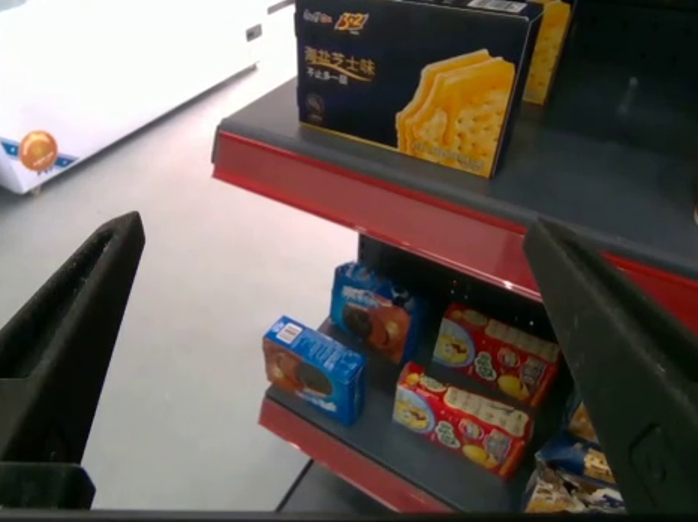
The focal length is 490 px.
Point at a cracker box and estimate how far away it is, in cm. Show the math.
Location: (415, 74)
Endpoints: (296, 65), (521, 91)
Size in pixels = sqrt((521 - 296)^2 + (91 - 65)^2) = 226 px
Real size ≈ 15.5 cm
Distance from the camera = focal length * real size / size in pixels = 490 * 15.5 / 226 = 33.6 cm
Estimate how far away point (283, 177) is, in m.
0.37
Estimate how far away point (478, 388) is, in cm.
64.4
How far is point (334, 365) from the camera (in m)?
0.59
